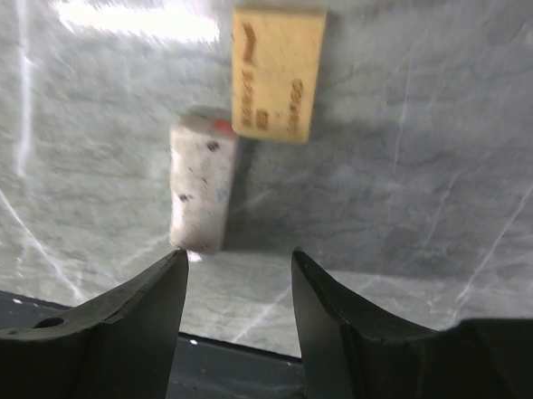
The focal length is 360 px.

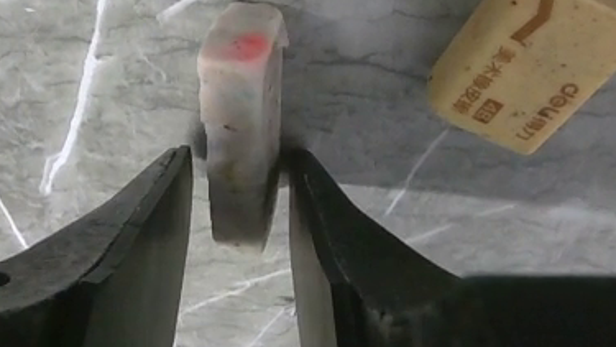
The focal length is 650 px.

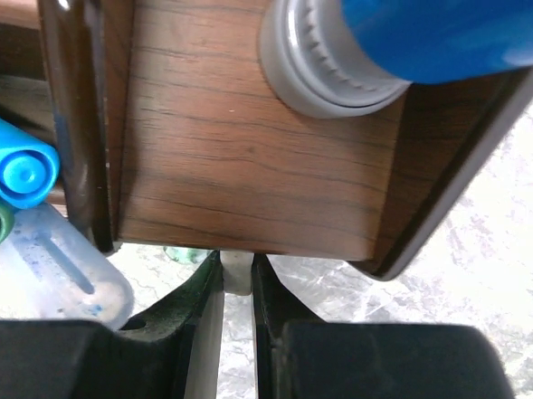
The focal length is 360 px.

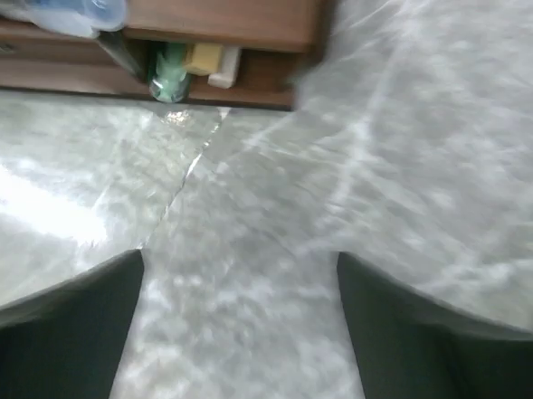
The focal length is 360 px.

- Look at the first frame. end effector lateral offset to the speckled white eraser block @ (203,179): Left: 1 cm
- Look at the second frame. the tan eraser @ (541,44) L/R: Right
